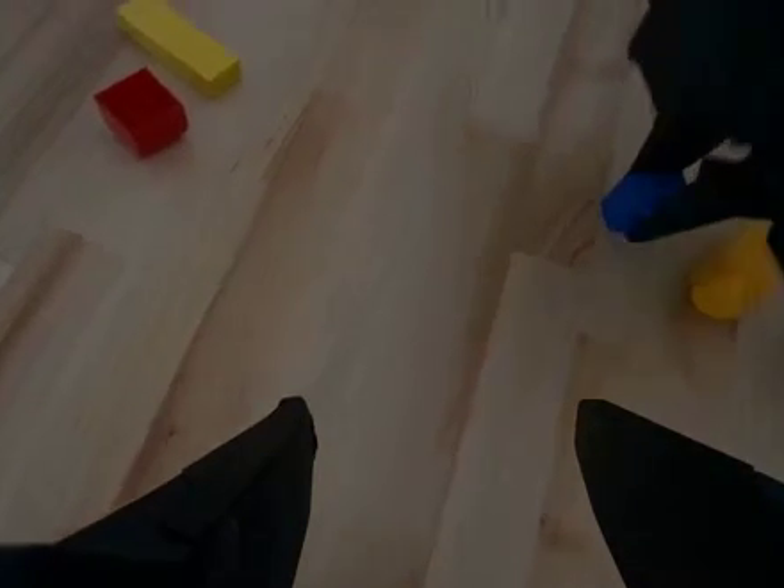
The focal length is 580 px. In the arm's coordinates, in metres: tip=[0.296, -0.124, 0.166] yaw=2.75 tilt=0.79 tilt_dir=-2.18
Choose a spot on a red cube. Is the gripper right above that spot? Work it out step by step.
Red cube: pixel (139, 107)
Where the gripper would land: (346, 516)
Offset right in the image ≈ -0.115 m
Offset up in the image ≈ 0.194 m
Image right, in the arm's axes = (cos(yaw), sin(yaw)) = (cos(2.75), sin(2.75)) = (-0.924, 0.382)
Image up, in the arm's axes = (-sin(yaw), cos(yaw)) = (-0.382, -0.924)
Move = offset right × image right + offset up × image up = -0.115 × (-0.924, 0.382) + 0.194 × (-0.382, -0.924) = (0.032, -0.223) m
New position = tip + move = (0.296, -0.124) + (0.032, -0.223) = (0.328, -0.347) m
Length of the move = √(0.032² + (-0.223)²) = 0.225 m
Lined up (within 0.02 m)? 0.225 ≥ 0.02, so no
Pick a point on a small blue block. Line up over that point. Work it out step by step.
Small blue block: pixel (635, 196)
Where the gripper would land: (346, 516)
Offset right in the image ≈ 0.143 m
Offset up in the image ≈ 0.159 m
Image right, in the arm's axes = (cos(yaw), sin(yaw)) = (cos(2.75), sin(2.75)) = (-0.924, 0.382)
Image up, in the arm's axes = (-sin(yaw), cos(yaw)) = (-0.382, -0.924)
Move = offset right × image right + offset up × image up = 0.143 × (-0.924, 0.382) + 0.159 × (-0.382, -0.924) = (-0.193, -0.092) m
New position = tip + move = (0.296, -0.124) + (-0.193, -0.092) = (0.103, -0.216) m
Length of the move = √((-0.193)² + (-0.092)²) = 0.214 m
Lined up before the move (within 0.02 m)? 0.214 ≥ 0.02, so no
